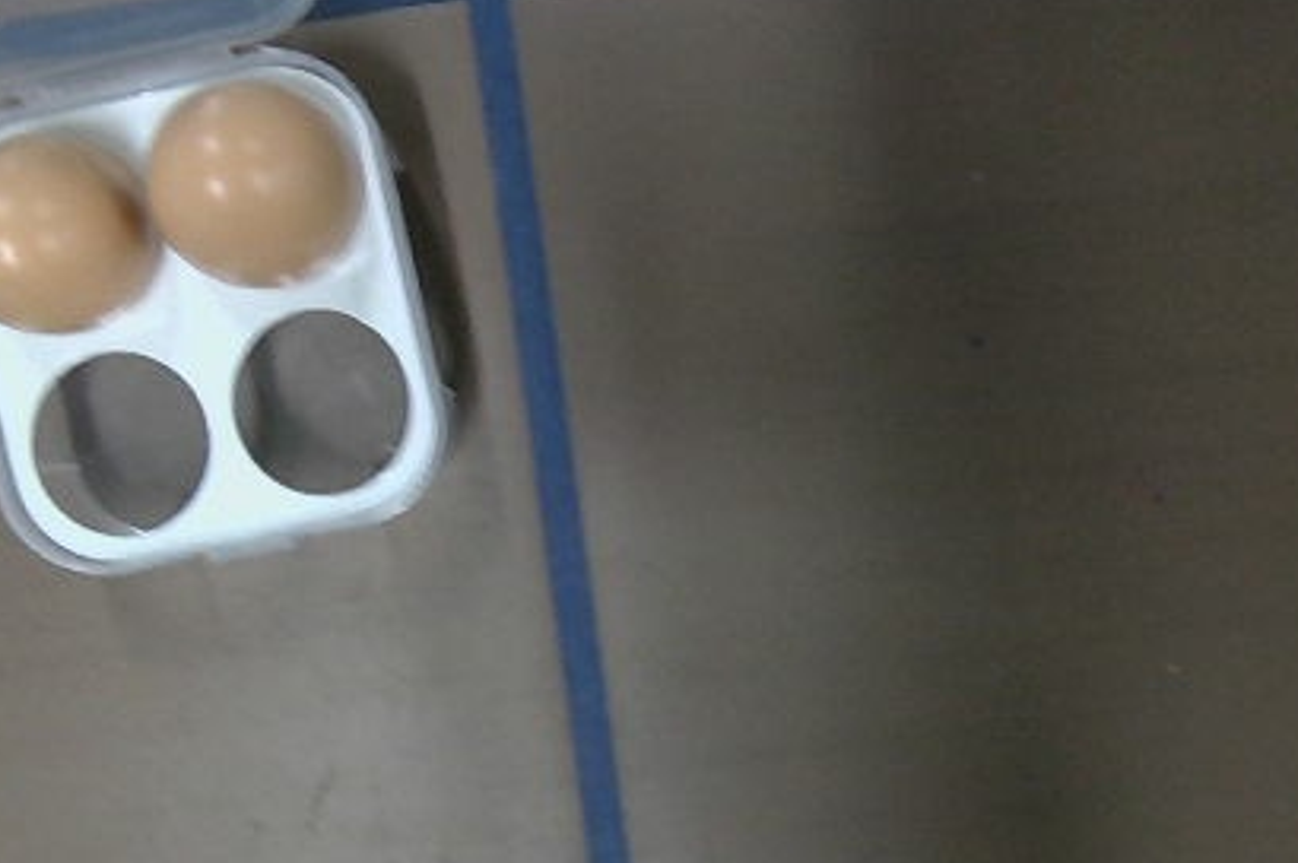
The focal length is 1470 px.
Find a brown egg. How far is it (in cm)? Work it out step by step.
Pixel: (249, 169)
Opposite edges: (150, 184), (357, 184)
Size in pixels = 357 − 150 = 207 px
Real size ≈ 4.2 cm
Distance = focal length × real size / size in pixels = 1470 × 4.2 / 207 = 29.8 cm
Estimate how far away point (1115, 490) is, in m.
0.346
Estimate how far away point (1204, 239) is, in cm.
33.9
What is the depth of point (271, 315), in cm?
32.6
